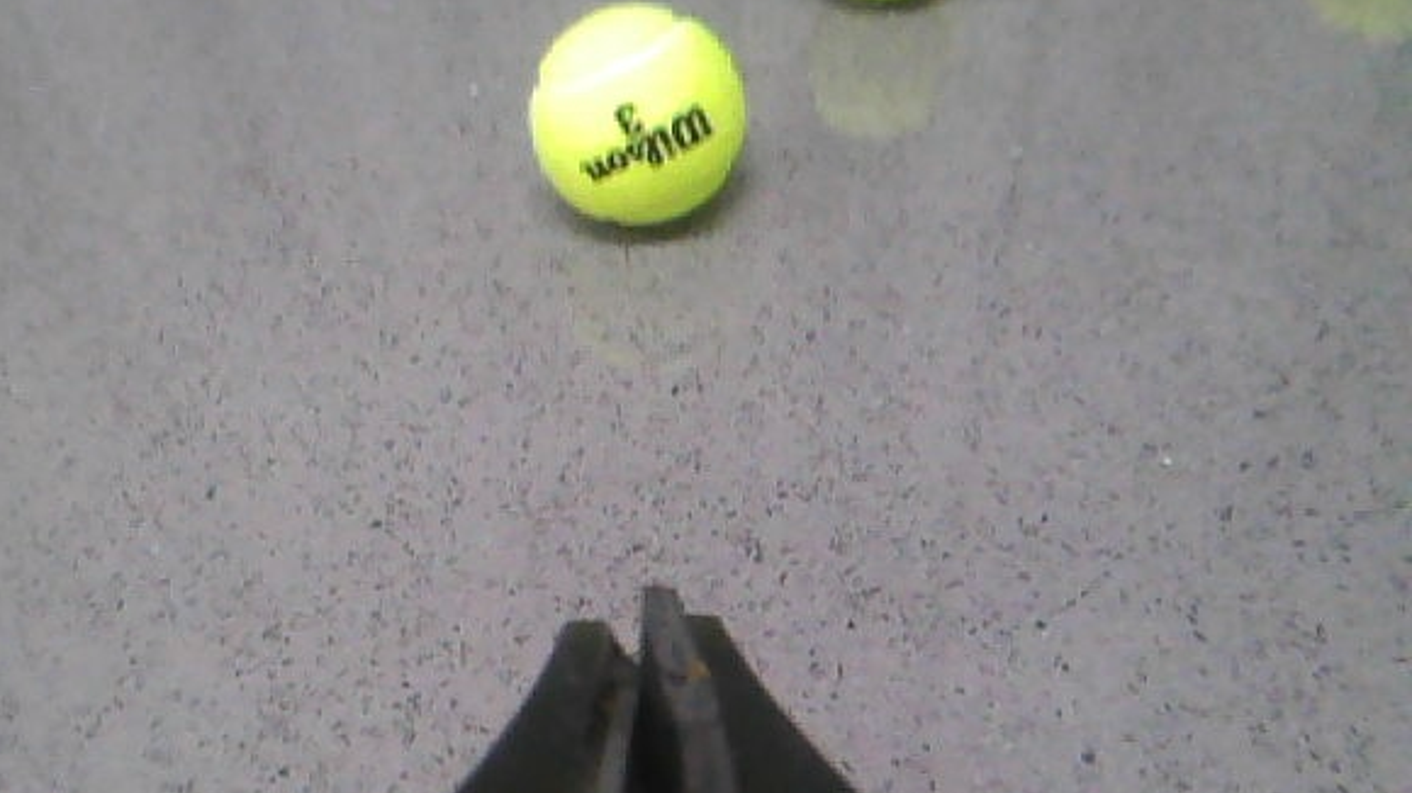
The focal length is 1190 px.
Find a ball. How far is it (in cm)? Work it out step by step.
Position in the image: (641, 98)
Edge pixels: (615, 220), (660, 8)
Span in the image = sqrt((660 - 615)**2 + (220 - 8)**2) = 217 px
True span ~ 6.6 cm
Depth = focal length * true span / span in the image = 1190 * 6.6 / 217 = 36.2 cm
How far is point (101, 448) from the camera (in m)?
0.350
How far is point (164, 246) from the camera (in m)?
0.427
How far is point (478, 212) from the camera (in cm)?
42.1
